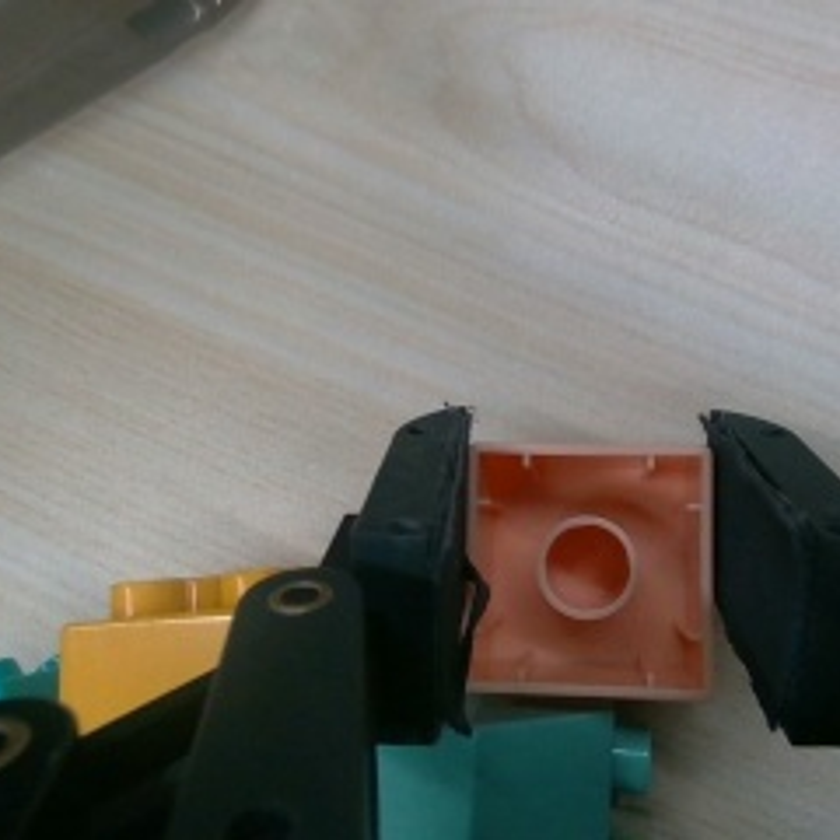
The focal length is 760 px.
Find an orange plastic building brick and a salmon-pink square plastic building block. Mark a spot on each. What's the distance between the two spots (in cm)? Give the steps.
Orange plastic building brick: at (134, 656), depth ≈ 8.6 cm
Salmon-pink square plastic building block: at (589, 516), depth ≈ 9.3 cm
Difference across the image ≈ 5.5 cm
Depth difference = 9.3 - 8.6 = 0.7 cm
Total distance = √(difference across the image² + depth difference²) = √(5.5² + 0.7²) = 5.5 cm
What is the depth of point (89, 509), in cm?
13.3
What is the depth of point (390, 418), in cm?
12.9
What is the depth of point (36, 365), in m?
0.139
